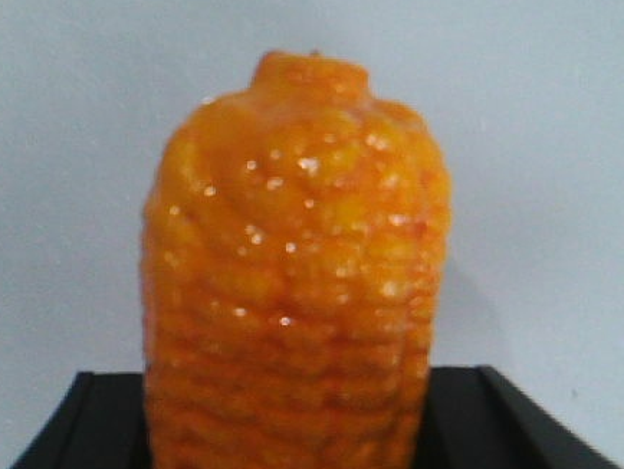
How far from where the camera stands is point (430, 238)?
0.10 metres

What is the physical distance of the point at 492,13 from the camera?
0.17 metres

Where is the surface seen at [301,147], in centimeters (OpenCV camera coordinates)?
(-0.1, -1.1, 8.6)

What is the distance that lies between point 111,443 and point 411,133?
0.10 meters

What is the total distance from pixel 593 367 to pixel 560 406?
1.2 cm

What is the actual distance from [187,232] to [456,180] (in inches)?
3.80

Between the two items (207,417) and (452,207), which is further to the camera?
(452,207)

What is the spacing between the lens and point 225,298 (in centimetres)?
8.8

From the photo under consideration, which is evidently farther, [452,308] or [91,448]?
[452,308]

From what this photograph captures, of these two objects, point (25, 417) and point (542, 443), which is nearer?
point (542, 443)

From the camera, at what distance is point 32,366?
173 mm

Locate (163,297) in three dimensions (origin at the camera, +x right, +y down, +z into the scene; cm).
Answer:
(-1.9, 0.8, 9.2)

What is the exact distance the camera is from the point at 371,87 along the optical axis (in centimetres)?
16.9

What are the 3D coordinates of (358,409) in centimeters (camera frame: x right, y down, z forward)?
(0.6, 2.3, 9.2)

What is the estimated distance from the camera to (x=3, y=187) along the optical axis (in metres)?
0.17

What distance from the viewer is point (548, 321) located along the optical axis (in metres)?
0.17

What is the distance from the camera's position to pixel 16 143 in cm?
16.9

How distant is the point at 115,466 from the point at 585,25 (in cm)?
14.1

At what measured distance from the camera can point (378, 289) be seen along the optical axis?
3.52 inches

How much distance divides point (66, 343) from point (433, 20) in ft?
0.39

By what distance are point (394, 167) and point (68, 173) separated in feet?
0.35
